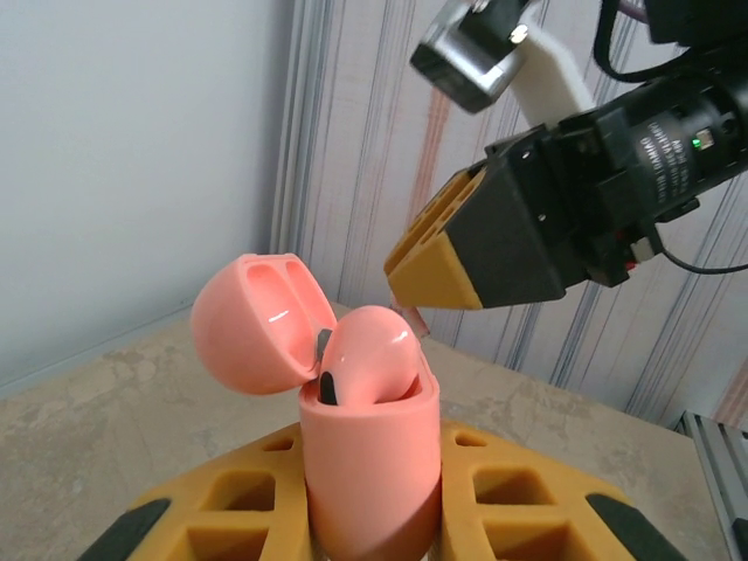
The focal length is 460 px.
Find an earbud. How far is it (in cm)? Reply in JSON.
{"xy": [372, 350], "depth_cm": 6.7}
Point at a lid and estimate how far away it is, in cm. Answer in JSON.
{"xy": [258, 318], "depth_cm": 6.4}
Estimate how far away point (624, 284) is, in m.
0.661
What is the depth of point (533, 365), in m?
0.751
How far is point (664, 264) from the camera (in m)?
0.633
